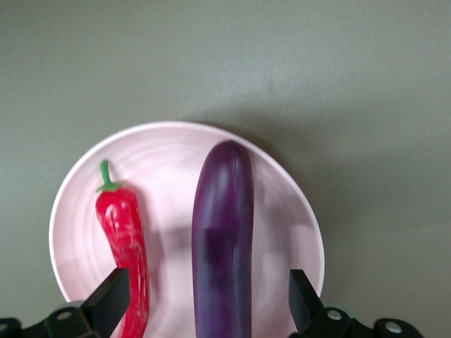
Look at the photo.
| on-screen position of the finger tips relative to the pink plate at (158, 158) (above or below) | below |
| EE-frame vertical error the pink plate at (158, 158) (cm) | up by 7 |
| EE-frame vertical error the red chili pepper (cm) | up by 4 |
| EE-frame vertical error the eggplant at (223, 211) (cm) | up by 4 |
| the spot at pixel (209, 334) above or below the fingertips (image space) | below |
